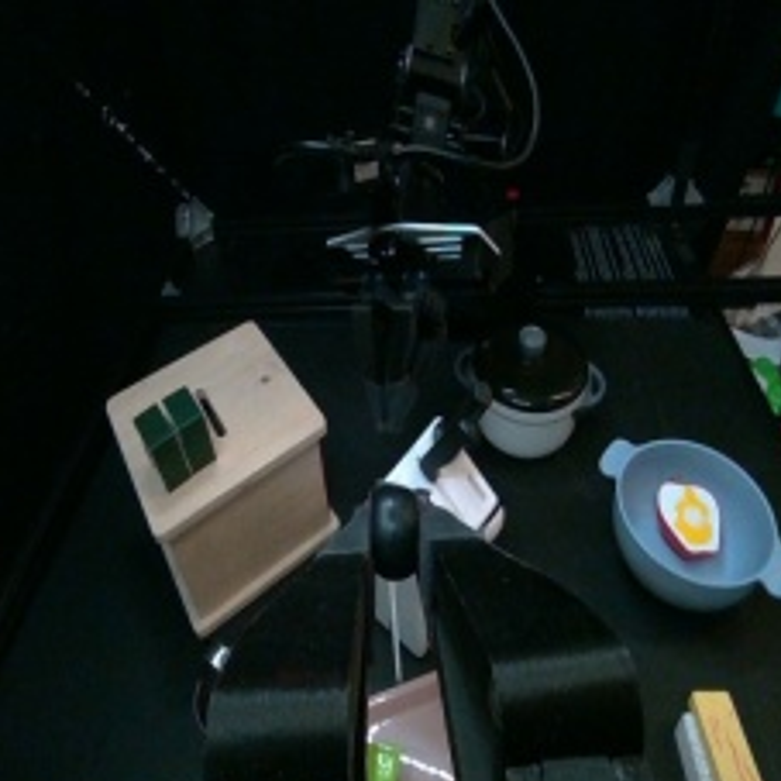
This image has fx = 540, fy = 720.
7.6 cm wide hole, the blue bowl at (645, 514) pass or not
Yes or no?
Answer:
no
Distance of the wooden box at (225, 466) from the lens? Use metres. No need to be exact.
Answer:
approx. 0.42 m
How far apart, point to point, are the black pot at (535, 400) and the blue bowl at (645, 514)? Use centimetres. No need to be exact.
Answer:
approx. 12 cm
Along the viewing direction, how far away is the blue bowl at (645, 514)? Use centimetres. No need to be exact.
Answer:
approx. 47 cm
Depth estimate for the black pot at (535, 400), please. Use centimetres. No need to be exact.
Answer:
approx. 50 cm
